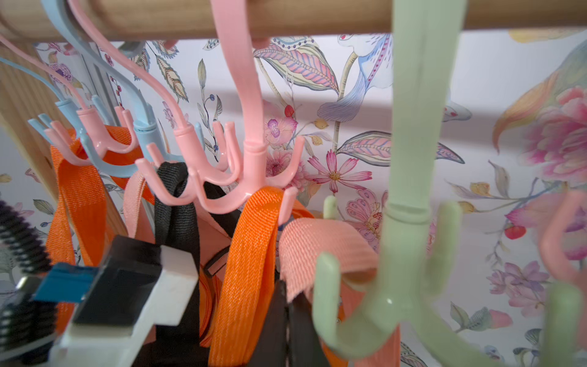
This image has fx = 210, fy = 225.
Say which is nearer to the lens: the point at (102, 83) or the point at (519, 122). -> the point at (519, 122)
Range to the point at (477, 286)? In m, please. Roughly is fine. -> 0.33 meters
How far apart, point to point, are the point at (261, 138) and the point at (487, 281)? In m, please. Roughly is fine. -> 0.43 meters
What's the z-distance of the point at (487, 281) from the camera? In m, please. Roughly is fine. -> 0.32 meters
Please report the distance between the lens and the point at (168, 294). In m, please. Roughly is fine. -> 0.11 meters
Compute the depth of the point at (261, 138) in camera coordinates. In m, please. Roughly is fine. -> 0.10 meters
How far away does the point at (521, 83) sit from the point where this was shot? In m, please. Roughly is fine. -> 0.22 meters
